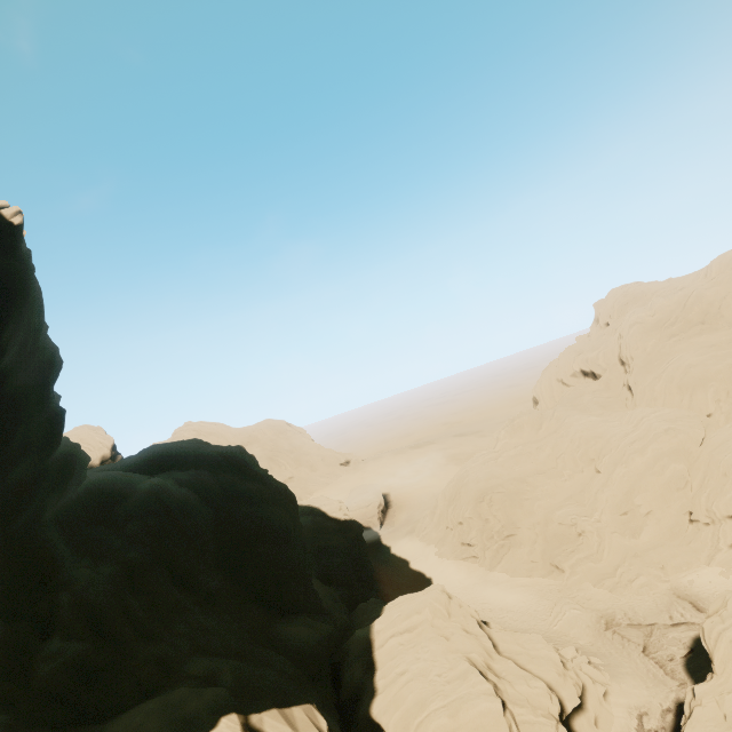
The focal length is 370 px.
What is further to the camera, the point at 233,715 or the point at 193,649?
the point at 193,649

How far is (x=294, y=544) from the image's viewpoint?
33125mm

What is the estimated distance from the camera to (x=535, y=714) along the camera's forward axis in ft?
61.0

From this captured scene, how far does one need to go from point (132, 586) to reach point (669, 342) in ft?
208

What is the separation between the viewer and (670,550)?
3609 cm

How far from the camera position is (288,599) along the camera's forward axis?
2916 cm

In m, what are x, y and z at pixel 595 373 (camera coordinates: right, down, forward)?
(37.24, 1.21, 59.44)

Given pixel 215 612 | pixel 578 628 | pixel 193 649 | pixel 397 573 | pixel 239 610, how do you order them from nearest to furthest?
pixel 193 649 < pixel 215 612 < pixel 239 610 < pixel 578 628 < pixel 397 573

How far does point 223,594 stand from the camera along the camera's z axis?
26359 millimetres

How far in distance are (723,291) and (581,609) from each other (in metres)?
45.7

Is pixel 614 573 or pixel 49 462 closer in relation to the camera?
pixel 49 462

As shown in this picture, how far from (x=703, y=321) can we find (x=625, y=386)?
41.0 feet

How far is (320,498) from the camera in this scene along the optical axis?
57.0m

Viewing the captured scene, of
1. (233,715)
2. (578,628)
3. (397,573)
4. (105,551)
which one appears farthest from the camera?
(397,573)

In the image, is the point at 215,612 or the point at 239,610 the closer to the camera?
the point at 215,612

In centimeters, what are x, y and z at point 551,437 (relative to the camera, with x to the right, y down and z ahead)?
(2485, 956, 4894)

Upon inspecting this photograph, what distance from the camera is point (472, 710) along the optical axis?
58.3 ft

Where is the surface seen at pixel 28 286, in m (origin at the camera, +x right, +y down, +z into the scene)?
(-13.10, -3.08, 14.19)

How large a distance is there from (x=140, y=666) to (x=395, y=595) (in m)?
36.1

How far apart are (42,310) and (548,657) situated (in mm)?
35295

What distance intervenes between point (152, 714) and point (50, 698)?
376cm

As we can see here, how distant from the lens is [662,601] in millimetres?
33344

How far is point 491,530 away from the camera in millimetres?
45562
